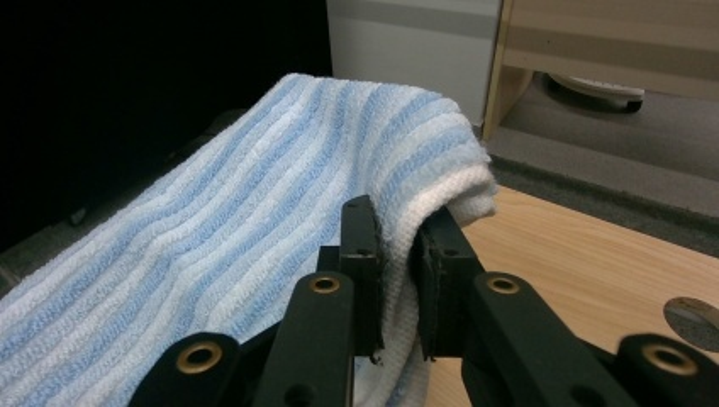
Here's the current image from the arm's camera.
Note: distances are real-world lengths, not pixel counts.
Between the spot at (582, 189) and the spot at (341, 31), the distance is 4 ft.
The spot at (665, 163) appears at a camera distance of 4 ft.
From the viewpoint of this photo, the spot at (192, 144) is 5 ft away.
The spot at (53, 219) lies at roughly 4 ft from the camera.
